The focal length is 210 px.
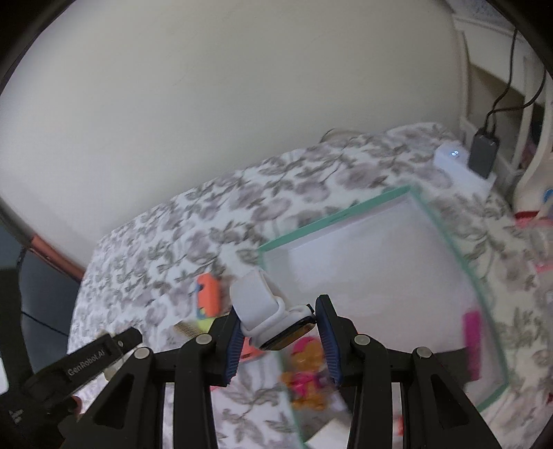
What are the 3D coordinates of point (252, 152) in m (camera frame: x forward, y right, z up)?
(0.462, -0.064, 0.212)

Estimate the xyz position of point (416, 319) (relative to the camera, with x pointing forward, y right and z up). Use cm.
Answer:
(18.8, 15.1, -8.4)

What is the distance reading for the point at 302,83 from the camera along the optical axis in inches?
12.91

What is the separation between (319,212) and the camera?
0.31 m

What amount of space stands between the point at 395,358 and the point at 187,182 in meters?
0.59

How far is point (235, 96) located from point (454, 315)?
51.0cm

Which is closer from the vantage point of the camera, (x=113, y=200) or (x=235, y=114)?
(x=235, y=114)

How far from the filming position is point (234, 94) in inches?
13.64

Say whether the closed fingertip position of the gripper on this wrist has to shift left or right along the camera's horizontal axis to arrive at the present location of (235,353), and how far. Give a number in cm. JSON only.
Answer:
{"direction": "left", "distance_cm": 2.0}

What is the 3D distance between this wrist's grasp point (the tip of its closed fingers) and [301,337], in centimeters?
10.2

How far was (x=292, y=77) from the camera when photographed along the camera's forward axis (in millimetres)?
319

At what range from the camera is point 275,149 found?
1.491ft

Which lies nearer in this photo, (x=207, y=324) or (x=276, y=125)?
(x=207, y=324)

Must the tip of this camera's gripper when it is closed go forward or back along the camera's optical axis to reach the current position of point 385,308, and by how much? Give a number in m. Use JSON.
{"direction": "forward", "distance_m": 0.082}

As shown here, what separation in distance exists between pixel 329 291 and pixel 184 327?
0.22m

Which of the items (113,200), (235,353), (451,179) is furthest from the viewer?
(113,200)

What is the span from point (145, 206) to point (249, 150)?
0.41 metres

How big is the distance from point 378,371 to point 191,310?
1.050 ft

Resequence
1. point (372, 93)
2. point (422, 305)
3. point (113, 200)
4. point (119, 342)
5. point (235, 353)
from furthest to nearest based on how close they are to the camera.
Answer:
point (113, 200) → point (372, 93) → point (422, 305) → point (119, 342) → point (235, 353)

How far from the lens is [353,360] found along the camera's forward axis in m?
0.07

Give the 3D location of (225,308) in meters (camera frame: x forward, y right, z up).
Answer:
(0.294, -0.080, -0.095)

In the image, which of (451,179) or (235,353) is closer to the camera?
(235,353)

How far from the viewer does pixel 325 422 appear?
0.17 m

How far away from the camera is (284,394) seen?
203 mm

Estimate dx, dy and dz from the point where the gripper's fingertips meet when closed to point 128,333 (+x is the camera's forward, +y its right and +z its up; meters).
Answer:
(0.015, -0.139, -0.045)

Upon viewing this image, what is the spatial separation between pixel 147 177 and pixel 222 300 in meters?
0.45

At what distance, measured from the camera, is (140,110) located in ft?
1.13
